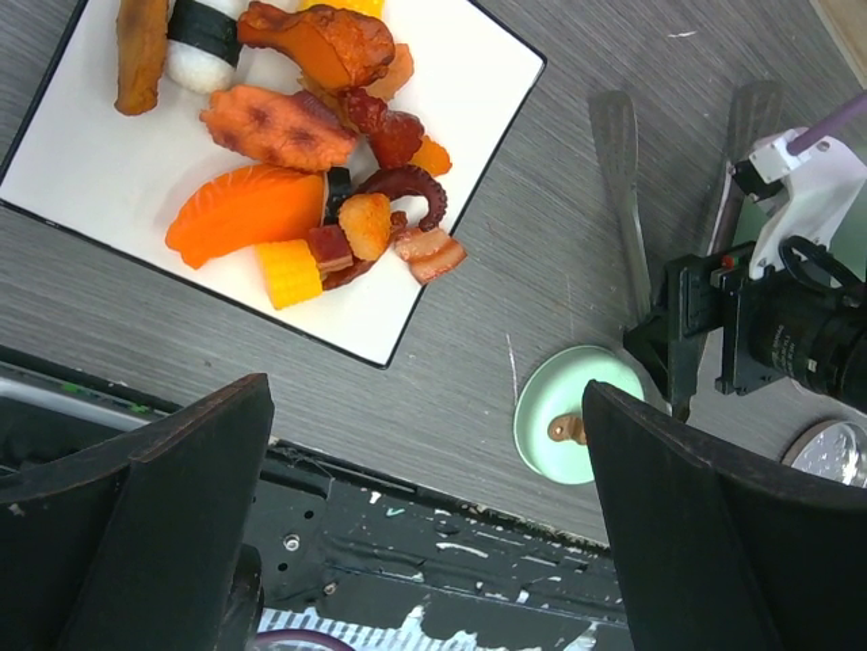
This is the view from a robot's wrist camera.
Horizontal direction for moving the plate @ [106, 176] to the food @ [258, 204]? (left/right)
right
Hey, if I nudge the gripper 58 millimeters forward, are the fingertips going to end up past the plate @ [106, 176]?
no
